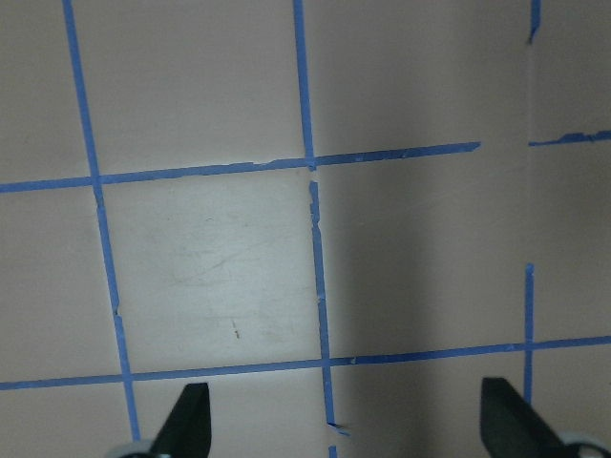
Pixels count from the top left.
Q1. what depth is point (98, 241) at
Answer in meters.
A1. Roughly 0.512 meters.

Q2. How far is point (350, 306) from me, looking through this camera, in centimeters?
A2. Roughly 52.7 centimeters.

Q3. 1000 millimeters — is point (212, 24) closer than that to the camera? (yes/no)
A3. Yes.

